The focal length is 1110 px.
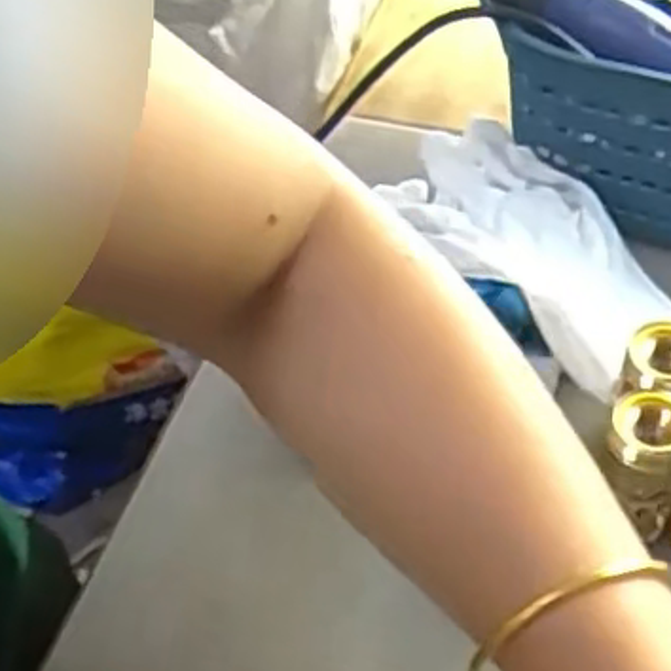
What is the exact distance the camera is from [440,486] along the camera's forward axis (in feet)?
1.002

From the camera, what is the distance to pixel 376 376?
0.306 metres

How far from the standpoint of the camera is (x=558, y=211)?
496 millimetres

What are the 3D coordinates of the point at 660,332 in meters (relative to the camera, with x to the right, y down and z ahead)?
(0.122, -0.001, 0.406)

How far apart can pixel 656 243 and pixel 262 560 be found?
0.238 m

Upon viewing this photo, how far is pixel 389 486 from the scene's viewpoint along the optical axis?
315mm

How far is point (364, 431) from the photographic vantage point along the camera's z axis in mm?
314

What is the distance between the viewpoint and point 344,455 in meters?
0.322

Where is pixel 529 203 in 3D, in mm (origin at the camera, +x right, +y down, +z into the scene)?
(88, -59, 500)

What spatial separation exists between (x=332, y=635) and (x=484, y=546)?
0.362 ft

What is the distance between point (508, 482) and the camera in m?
0.294

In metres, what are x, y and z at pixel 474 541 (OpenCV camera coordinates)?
(0.039, 0.057, 0.304)

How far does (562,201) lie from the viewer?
49.9cm

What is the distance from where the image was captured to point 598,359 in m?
0.427
